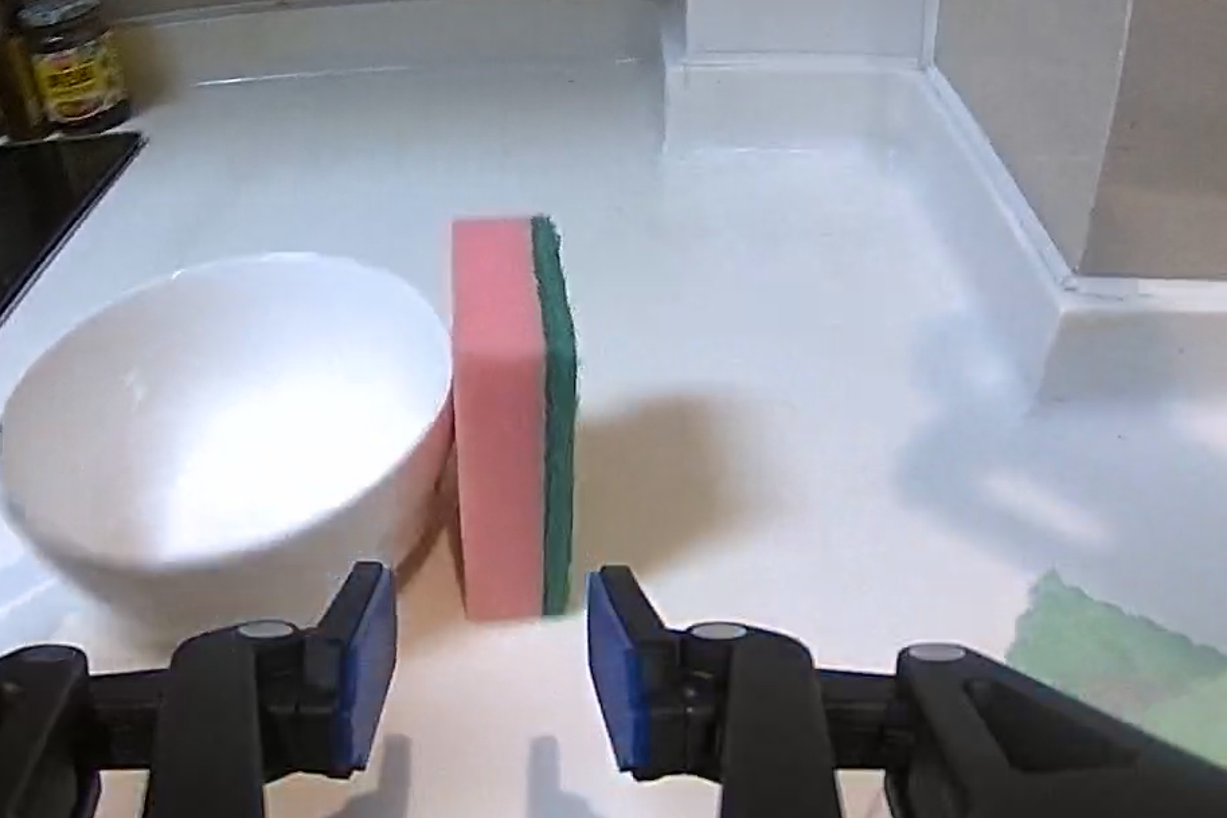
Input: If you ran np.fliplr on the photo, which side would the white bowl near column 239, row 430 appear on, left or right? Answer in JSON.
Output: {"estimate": "right"}
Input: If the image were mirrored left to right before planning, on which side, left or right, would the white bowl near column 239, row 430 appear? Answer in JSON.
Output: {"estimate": "right"}
